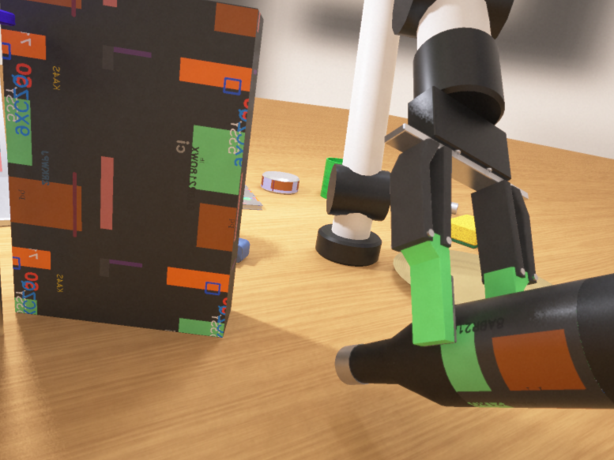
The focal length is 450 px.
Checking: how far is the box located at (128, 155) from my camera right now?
~36.9 cm

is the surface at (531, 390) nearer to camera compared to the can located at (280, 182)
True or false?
True

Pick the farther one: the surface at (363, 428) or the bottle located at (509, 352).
The surface at (363, 428)

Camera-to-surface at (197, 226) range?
~38.9 cm

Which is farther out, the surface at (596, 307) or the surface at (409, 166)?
The surface at (409, 166)

